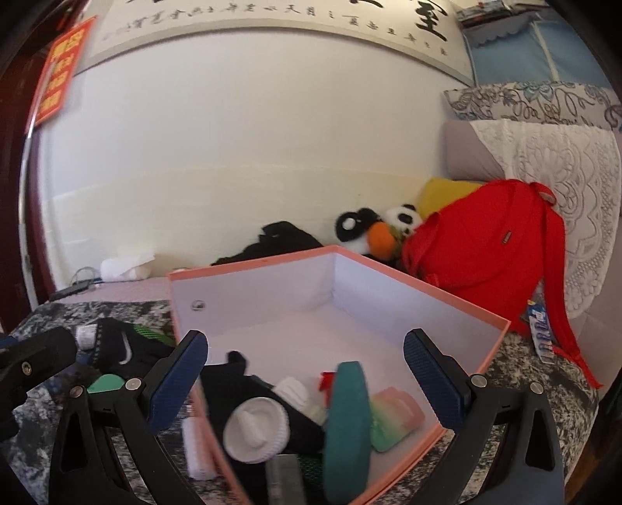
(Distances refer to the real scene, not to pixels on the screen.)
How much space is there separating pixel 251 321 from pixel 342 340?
15.6cm

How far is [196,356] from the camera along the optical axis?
92 mm

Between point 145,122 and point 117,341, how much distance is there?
2.118 ft

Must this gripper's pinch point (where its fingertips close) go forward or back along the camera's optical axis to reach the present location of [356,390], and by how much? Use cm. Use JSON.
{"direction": "forward", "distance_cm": 6.9}

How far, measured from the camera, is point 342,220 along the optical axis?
642mm

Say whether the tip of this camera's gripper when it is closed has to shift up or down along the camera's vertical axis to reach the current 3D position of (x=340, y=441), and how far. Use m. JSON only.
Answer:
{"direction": "down", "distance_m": 0.104}

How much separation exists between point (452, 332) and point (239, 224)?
615 mm

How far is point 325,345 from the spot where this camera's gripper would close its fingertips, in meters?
0.252

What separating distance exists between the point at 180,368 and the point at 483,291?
476 mm

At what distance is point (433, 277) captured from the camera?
418mm

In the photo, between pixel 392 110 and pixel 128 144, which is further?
pixel 392 110

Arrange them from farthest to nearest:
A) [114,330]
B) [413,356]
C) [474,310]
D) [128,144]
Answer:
[128,144], [114,330], [474,310], [413,356]

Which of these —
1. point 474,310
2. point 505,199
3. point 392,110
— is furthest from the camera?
point 392,110

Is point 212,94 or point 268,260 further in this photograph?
point 212,94

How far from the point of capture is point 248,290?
37.0 cm

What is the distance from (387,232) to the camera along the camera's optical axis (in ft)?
1.906

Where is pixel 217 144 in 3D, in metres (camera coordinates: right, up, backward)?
(-0.257, 0.350, -0.600)

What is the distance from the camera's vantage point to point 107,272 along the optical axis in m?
0.538

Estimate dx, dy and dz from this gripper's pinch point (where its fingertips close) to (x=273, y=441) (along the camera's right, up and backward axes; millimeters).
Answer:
(-27, -106, -24)

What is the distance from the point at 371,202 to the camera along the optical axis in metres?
0.750

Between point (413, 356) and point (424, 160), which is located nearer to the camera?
point (413, 356)

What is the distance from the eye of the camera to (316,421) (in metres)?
0.195

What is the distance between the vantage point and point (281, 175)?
668 millimetres

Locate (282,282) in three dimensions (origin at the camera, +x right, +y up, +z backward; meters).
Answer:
(-0.040, -0.029, -0.399)

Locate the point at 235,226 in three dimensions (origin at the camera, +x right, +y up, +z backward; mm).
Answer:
(-209, 114, -687)

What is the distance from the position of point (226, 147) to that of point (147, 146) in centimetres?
26.4

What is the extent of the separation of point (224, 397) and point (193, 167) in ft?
2.084
